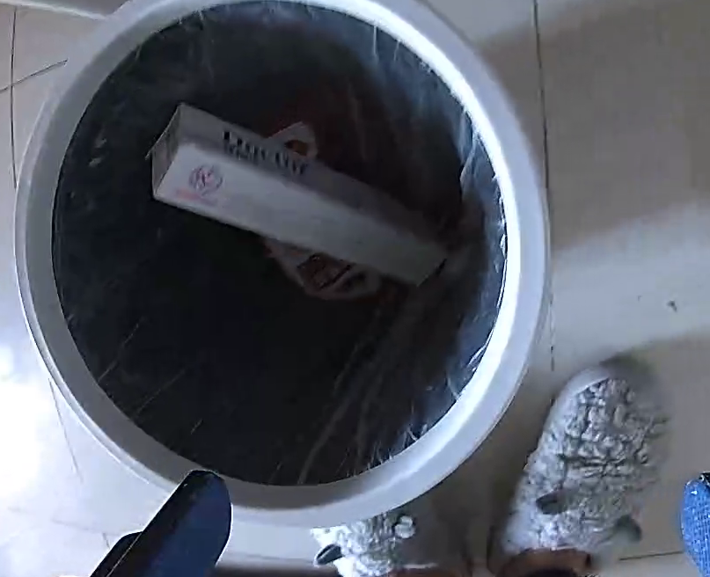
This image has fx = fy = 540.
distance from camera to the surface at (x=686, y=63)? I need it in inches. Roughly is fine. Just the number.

15

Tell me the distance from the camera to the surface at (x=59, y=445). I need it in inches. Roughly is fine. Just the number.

25

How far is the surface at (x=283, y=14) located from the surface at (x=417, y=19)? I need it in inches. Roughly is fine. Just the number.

3

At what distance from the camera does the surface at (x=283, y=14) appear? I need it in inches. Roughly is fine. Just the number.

8

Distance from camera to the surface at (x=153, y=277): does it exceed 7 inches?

yes

